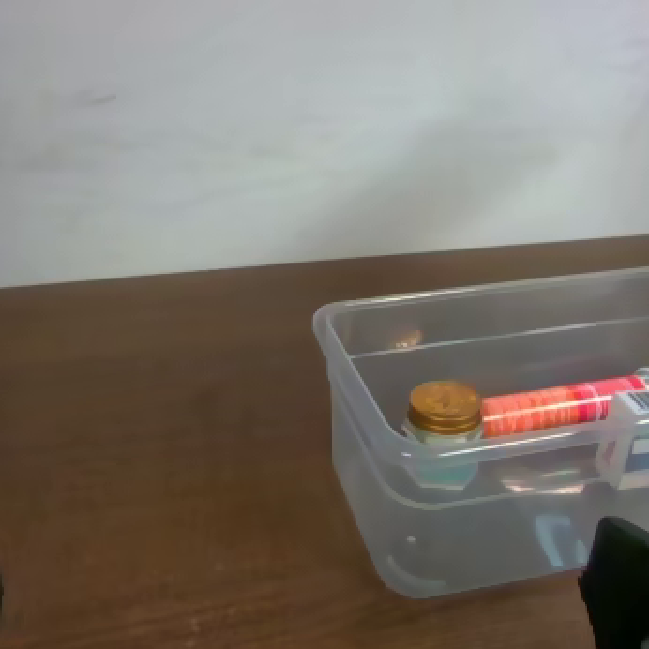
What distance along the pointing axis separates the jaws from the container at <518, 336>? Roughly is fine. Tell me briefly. Roughly 0.26 m.
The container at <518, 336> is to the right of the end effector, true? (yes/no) Yes
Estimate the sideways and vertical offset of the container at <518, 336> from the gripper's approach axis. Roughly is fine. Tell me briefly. Move the gripper 0.13 m right and 0.09 m down.
